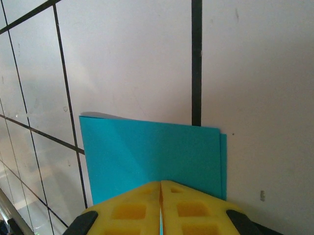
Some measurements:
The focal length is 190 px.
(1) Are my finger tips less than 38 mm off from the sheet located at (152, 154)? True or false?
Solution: True.
